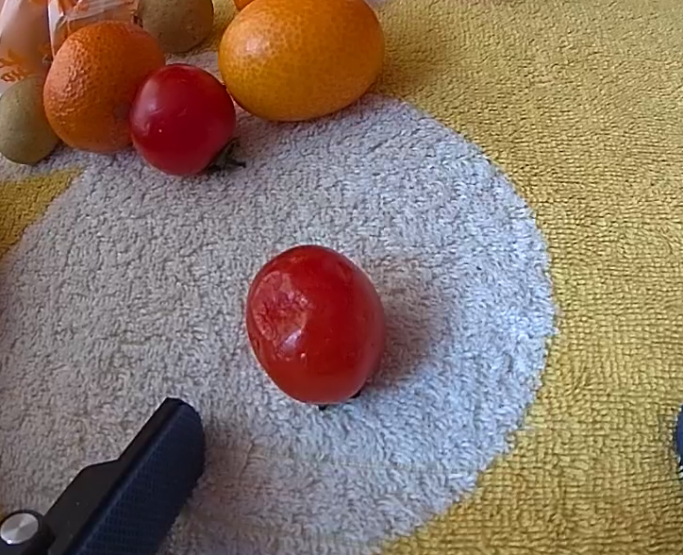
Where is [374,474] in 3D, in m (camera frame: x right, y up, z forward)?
(0.005, -0.039, 0.109)

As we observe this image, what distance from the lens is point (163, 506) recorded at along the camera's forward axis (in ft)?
0.315

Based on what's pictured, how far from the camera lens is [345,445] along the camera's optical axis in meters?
0.113

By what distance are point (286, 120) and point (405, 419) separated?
0.283 ft

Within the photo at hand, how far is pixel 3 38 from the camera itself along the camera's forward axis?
157mm

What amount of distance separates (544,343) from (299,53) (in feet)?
0.300

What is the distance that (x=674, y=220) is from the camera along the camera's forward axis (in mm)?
125

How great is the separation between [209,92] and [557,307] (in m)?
0.101

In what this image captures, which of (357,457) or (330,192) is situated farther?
(330,192)

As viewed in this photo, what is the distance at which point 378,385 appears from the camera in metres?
0.119

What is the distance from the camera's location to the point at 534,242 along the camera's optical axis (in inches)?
5.10

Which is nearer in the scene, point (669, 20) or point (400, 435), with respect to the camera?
point (400, 435)

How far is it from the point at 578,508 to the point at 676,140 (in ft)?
0.343

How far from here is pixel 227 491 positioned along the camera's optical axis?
0.111 metres

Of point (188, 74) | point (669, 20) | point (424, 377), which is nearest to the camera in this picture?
point (424, 377)

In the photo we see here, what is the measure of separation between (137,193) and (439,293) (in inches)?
3.62

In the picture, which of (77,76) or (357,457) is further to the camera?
(77,76)

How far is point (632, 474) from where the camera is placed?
3.85 inches

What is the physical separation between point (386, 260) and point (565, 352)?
0.046 m

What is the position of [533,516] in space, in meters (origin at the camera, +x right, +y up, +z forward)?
(0.034, -0.046, 0.098)

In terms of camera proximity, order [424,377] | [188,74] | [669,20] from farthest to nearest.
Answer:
[669,20], [188,74], [424,377]

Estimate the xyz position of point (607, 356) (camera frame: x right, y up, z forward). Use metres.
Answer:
(0.055, -0.017, 0.112)

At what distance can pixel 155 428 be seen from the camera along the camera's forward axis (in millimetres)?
102
